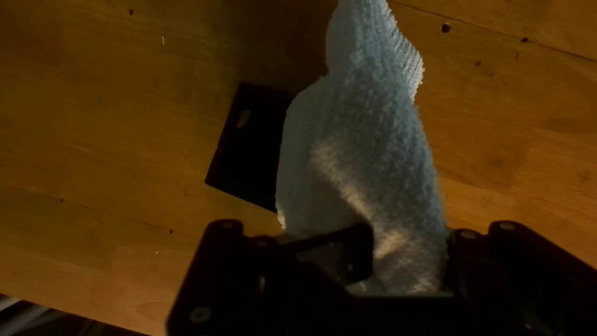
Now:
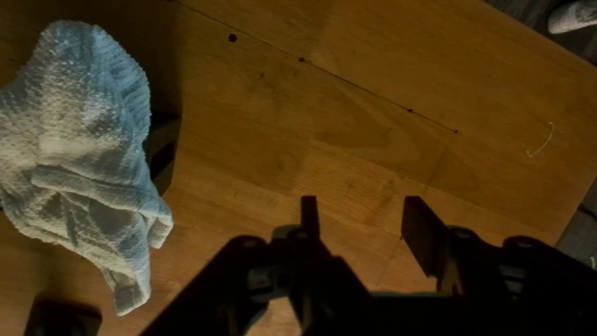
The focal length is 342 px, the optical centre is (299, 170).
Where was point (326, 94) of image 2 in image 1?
[554, 75]
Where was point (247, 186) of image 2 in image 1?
[459, 187]
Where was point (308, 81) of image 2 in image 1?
[531, 63]
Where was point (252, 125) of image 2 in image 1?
[465, 119]
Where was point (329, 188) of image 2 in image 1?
[555, 183]
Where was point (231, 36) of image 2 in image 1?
[444, 27]
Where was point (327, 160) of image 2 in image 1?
[554, 150]
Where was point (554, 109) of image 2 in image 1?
out of view
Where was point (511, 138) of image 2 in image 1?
out of view
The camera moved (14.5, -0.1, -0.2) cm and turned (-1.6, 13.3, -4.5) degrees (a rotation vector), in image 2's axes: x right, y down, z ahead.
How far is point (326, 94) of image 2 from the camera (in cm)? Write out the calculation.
In image 1: (554, 75)
Lens distortion: small
Corrected for the turn = (554, 75) rotated by (1.6, -13.3, 4.5) degrees = (454, 93)
Parallax in x = 454 - 326 = 128 px
Pixels from centre = 454 - 299 = 155 px
Depth = (focal length · move right - pixels from centre · move ahead) / parallax = (342 · 14.5 - 155 · (-0.2)) / 128 = (4959 - (-31)) / 128 = 4990 / 128 = 39.0 cm
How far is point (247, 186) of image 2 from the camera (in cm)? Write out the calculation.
In image 1: (459, 187)
Lens distortion: small
Corrected for the turn = (459, 187) rotated by (1.6, -13.3, 4.5) degrees = (369, 185)
Parallax in x = 369 - 247 = 122 px
Pixels from centre = 369 - 299 = 70 px
Depth = (focal length · move right - pixels from centre · move ahead) / parallax = (342 · 14.5 - 70 · (-0.2)) / 122 = (4959 - (-14)) / 122 = 4973 / 122 = 40.8 cm
